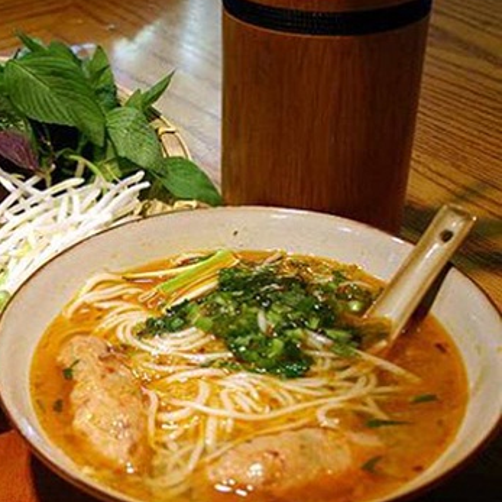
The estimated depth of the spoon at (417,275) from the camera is 54.5 centimeters.
